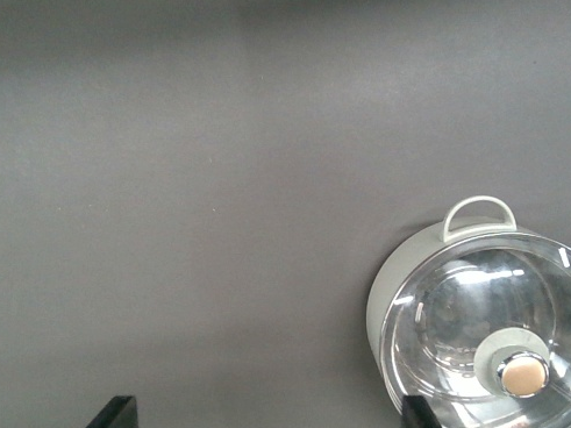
object width the round knob located at <521, 372> = 0.04 metres.
